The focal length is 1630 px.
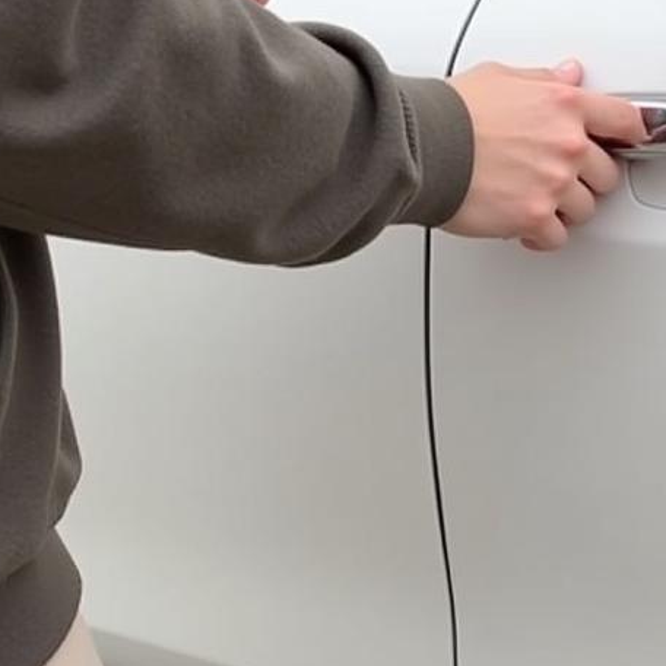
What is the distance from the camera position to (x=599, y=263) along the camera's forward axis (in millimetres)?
1295

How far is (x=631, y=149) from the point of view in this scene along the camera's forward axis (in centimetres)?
127

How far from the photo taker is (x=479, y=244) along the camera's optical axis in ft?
4.45

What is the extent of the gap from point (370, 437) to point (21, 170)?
0.72 metres

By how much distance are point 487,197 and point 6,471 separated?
0.37m

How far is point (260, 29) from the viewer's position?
0.89m

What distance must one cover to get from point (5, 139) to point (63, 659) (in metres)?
0.40

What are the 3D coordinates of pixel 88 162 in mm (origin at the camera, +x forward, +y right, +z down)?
(809, -121, -84)

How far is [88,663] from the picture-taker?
1.09m

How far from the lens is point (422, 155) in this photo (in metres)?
1.01

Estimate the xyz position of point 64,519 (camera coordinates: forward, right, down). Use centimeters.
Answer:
(183, -30, 21)

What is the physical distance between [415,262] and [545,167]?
0.26 meters

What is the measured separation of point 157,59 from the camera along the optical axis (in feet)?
2.68

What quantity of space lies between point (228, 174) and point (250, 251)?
0.21 feet

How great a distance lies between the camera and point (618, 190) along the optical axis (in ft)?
4.23

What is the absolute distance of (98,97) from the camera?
80 cm

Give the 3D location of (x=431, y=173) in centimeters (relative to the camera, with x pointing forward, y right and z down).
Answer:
(102, 6, -10)
